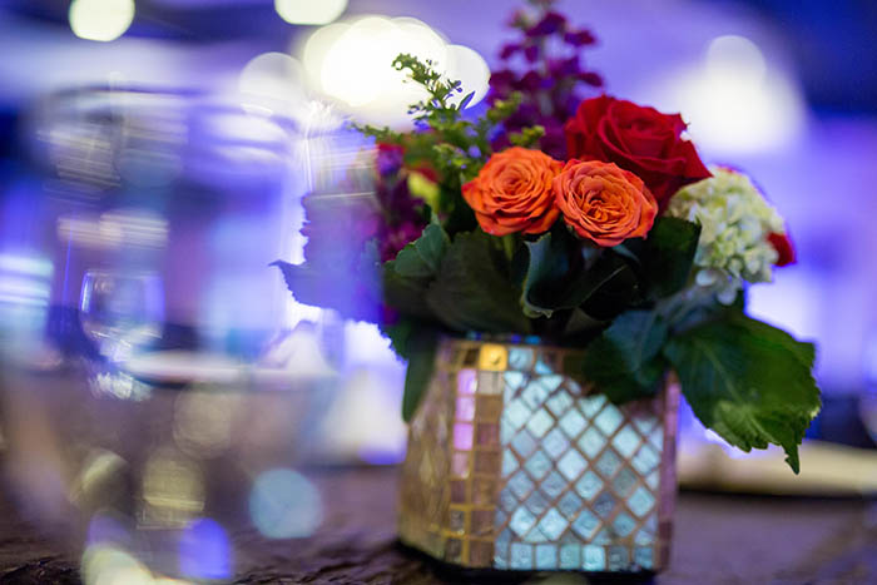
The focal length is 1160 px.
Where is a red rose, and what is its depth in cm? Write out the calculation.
Location: (635, 143)
Edges: (575, 115), (710, 176)
Size in pixels = √((710 - 575)² + (176 - 115)²) = 148 px
True size ≈ 7.2 cm
Distance from the camera = focal length × true size / size in pixels = 1160 × 7.2 / 148 = 56.4 cm
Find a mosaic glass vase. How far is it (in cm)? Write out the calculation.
Location: (536, 466)
Edges: (411, 434), (672, 501)
Size in pixels = √((672 - 411)² + (501 - 434)²) = 269 px
True size ≈ 13.5 cm
Distance from the camera = focal length × true size / size in pixels = 1160 × 13.5 / 269 = 58.2 cm
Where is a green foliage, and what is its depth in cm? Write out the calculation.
Location: (447, 137)
Edges: (415, 56), (472, 227)
Size in pixels = √((472 - 415)² + (227 - 56)²) = 180 px
True size ≈ 9.2 cm
Distance from the camera = focal length × true size / size in pixels = 1160 × 9.2 / 180 = 59.3 cm
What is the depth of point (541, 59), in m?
0.674
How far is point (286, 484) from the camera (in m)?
0.683
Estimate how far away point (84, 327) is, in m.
0.567
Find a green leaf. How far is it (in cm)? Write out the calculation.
Location: (748, 382)
Edges: (684, 332), (806, 427)
Size in pixels = √((806 - 684)² + (427 - 332)²) = 155 px
True size ≈ 7.5 cm
Distance from the camera = focal length × true size / size in pixels = 1160 × 7.5 / 155 = 56.1 cm
